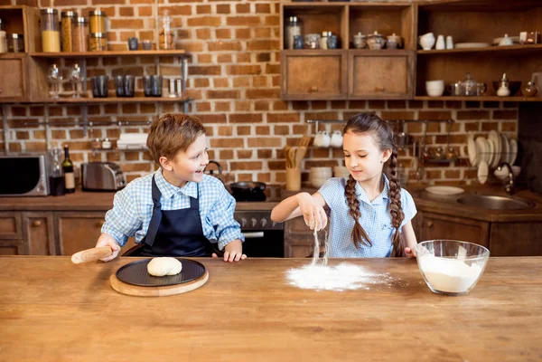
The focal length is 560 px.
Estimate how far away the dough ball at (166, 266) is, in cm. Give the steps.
Opposite edges: (146, 266), (182, 266)
Actual size ~ 10.1 cm
Size in the image = 182 - 146 = 36 px
Depth = focal length * actual size / size in the image = 560 * 10.1 / 36 = 157.1 cm
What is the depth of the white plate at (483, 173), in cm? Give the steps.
Opposite edges: (483, 160), (483, 183)
Actual size ~ 14.9 cm
Size in the image = 183 - 160 = 23 px
Depth = focal length * actual size / size in the image = 560 * 14.9 / 23 = 362.8 cm
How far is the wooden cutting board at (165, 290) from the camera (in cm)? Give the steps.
Opposite edges: (109, 282), (207, 280)
Actual size ~ 26.3 cm
Size in the image = sqrt((207 - 109)**2 + (282 - 280)**2) = 98 px
Depth = focal length * actual size / size in the image = 560 * 26.3 / 98 = 150.3 cm
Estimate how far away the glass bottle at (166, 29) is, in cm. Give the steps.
Opposite edges: (166, 9), (166, 49)
Actual size ~ 24.8 cm
Size in the image = 49 - 9 = 40 px
Depth = focal length * actual size / size in the image = 560 * 24.8 / 40 = 347.2 cm
